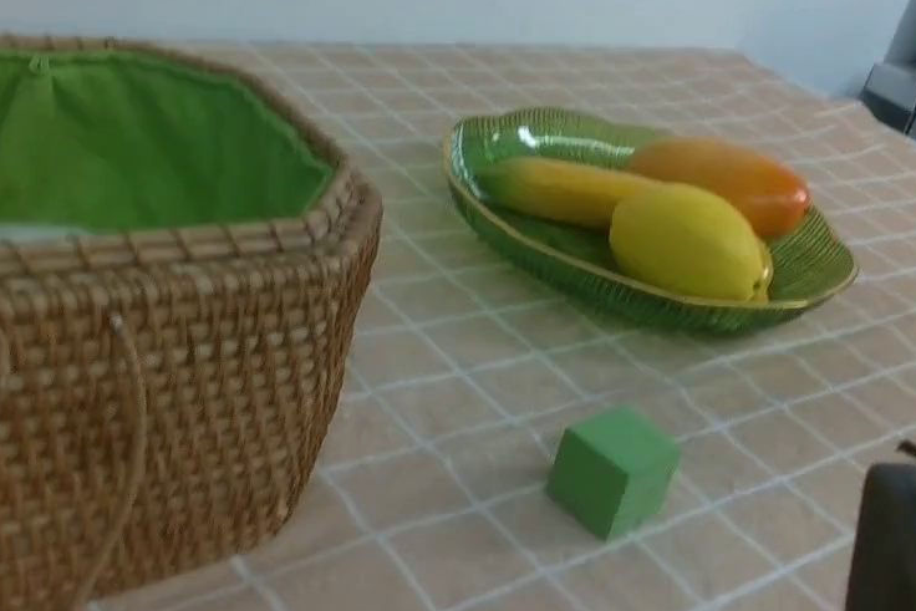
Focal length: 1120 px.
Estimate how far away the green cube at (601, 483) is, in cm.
46.1
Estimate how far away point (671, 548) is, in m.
0.466
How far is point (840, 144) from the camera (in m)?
1.051
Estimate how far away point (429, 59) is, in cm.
94.8
